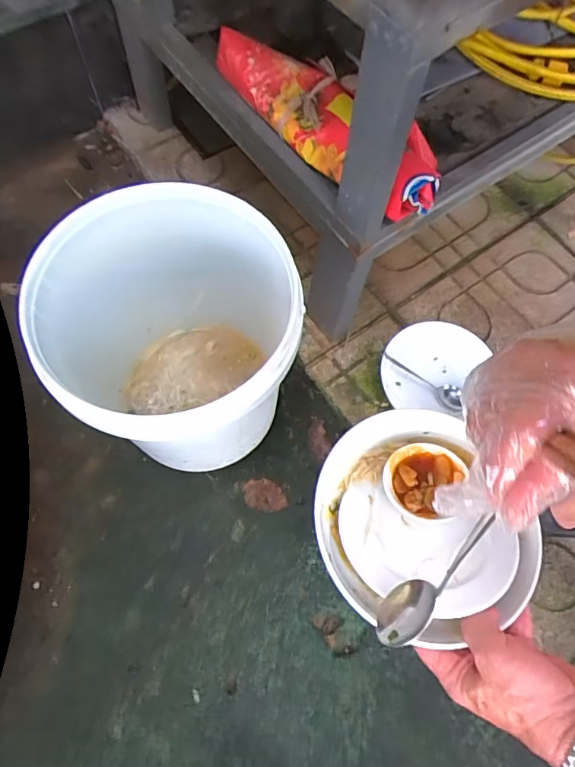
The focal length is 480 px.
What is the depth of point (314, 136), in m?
0.630
